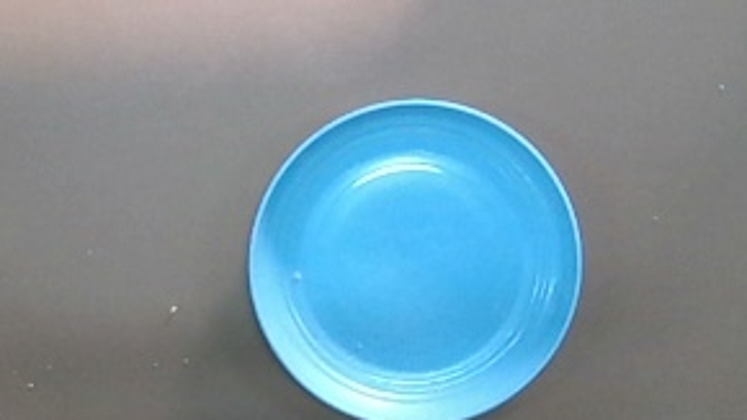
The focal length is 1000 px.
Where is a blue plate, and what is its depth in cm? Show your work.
Location: (418, 233)
Opposite edges: (251, 264), (580, 264)
Size in the image = 580 - 251 = 329 px
Actual size ~ 19.8 cm
Distance = focal length * actual size / size in the image = 1000 * 19.8 / 329 = 60.2 cm
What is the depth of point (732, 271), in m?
0.621
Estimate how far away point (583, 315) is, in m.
0.625
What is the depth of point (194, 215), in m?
0.624
